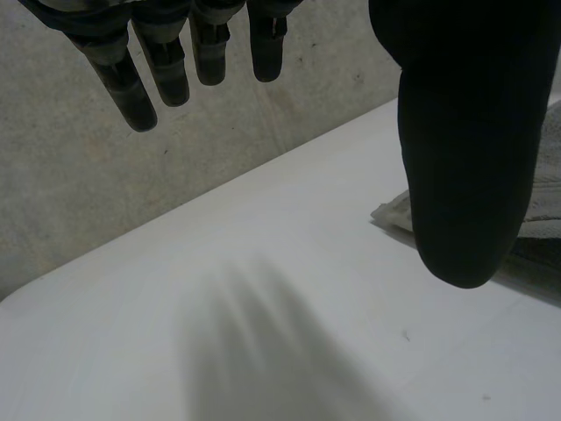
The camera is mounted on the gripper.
* **depth at pixel (x=224, y=215) (inches):** 19.7
* **towel position in the image:** (x=399, y=211)
